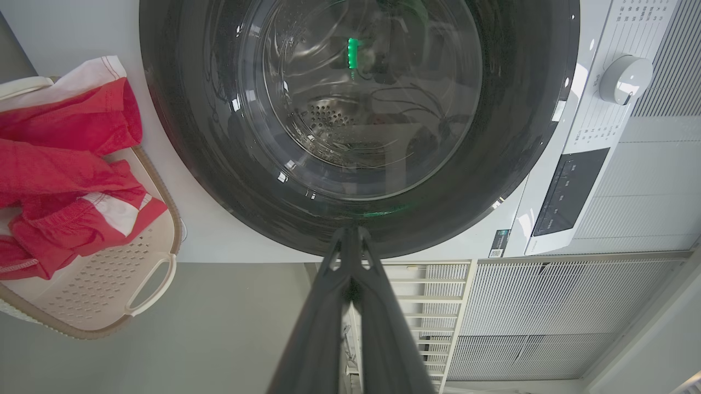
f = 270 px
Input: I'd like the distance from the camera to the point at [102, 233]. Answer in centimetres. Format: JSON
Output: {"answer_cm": 30.2}
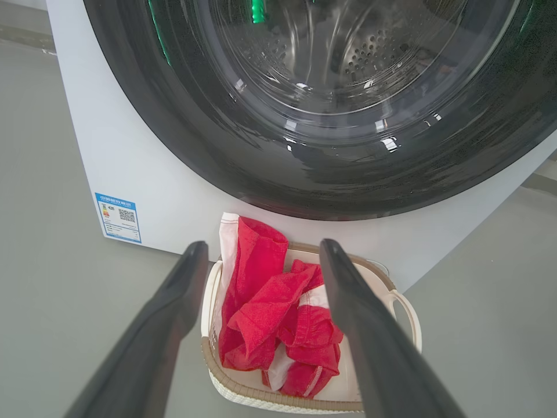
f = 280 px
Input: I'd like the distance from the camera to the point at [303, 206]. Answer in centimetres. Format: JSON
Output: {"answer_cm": 38.4}
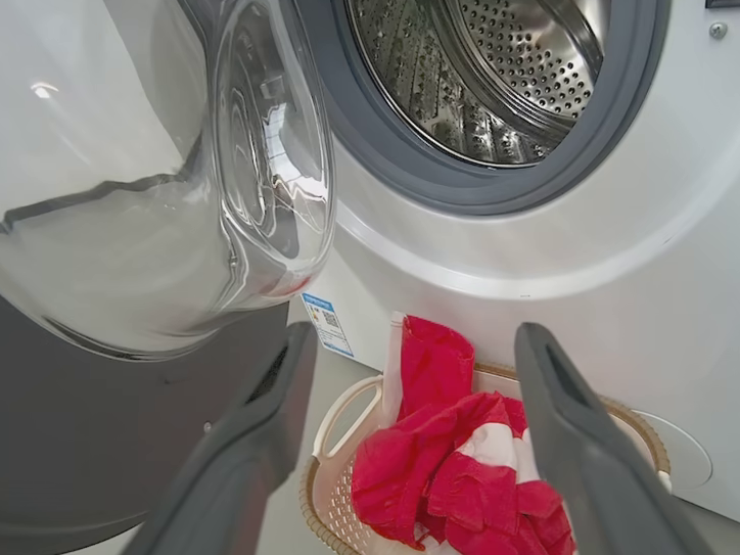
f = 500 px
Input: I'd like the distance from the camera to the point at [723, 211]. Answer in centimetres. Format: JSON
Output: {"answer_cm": 29.7}
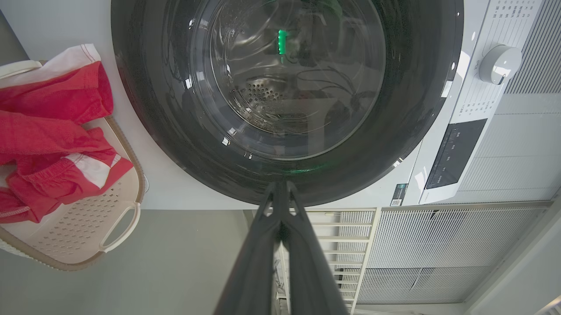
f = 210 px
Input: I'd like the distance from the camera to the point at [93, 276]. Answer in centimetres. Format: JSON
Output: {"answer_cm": 49.4}
